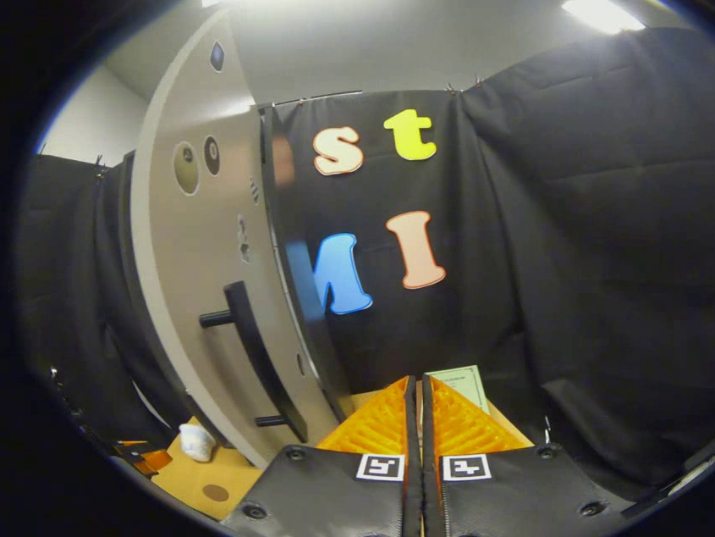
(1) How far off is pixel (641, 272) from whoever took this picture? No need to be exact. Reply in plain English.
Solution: Relative to the camera, pixel (641, 272) sits at a depth of 42 cm.
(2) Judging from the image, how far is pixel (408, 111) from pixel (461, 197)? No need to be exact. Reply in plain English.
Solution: The direct distance between pixel (408, 111) and pixel (461, 197) works out to 51 cm.
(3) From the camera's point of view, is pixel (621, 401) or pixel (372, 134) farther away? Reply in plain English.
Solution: Measured from the camera, the farther of pixel (372, 134) and pixel (621, 401) is pixel (372, 134).
